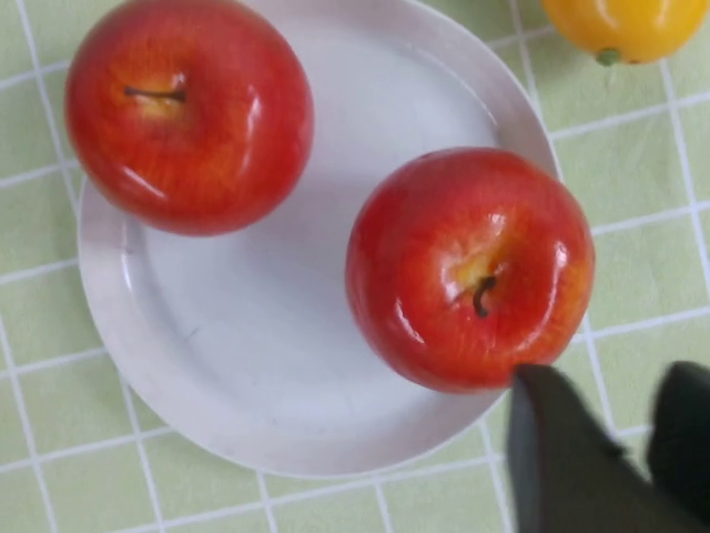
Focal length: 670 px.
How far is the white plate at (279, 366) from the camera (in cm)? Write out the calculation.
Real size ≈ 18.7 cm
Edges: (169, 424), (499, 60)
Size in the image = sqrt((499 - 169)^2 + (424 - 60)^2) = 491 px
Distance = focal length * real size / size in the image = 670 * 18.7 / 491 = 25.5 cm
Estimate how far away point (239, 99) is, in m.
0.20
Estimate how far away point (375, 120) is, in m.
0.27
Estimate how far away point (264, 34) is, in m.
0.21
